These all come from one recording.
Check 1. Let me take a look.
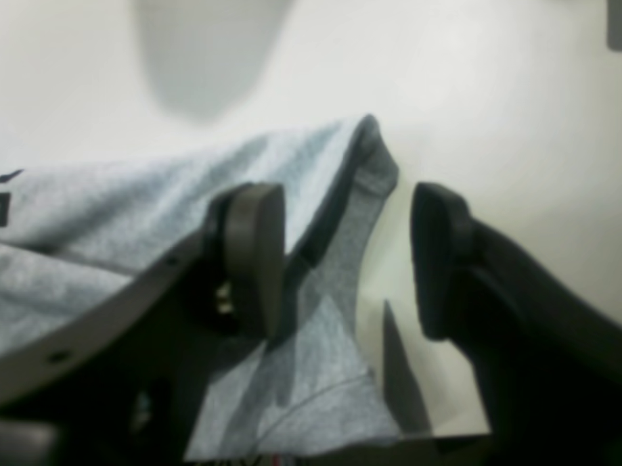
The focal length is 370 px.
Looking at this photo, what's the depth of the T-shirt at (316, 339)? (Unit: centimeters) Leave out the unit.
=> 15.9
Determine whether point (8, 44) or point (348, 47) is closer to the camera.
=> point (348, 47)
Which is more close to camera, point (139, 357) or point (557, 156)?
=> point (139, 357)
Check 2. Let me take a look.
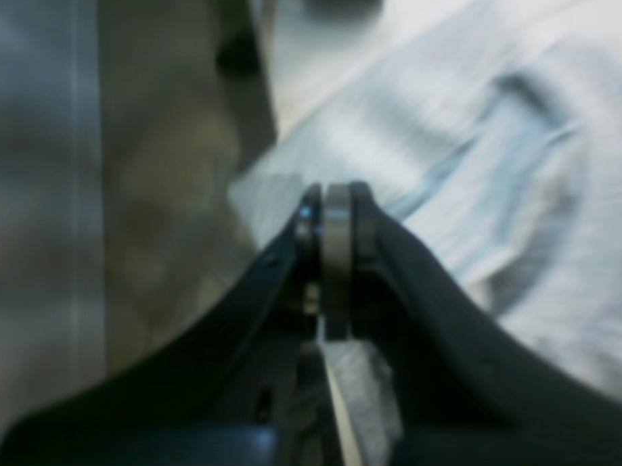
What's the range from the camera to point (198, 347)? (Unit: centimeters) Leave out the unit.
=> 6.2
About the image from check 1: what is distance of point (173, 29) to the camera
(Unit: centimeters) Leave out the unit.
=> 20.1
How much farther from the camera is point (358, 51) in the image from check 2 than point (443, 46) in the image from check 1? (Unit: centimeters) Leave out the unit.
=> 4.4
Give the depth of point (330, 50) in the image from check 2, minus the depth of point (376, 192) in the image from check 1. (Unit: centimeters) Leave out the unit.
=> 5.0
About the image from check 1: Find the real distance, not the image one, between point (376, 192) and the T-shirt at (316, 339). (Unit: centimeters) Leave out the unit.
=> 7.1
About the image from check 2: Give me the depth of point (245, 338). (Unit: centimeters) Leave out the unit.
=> 6.3
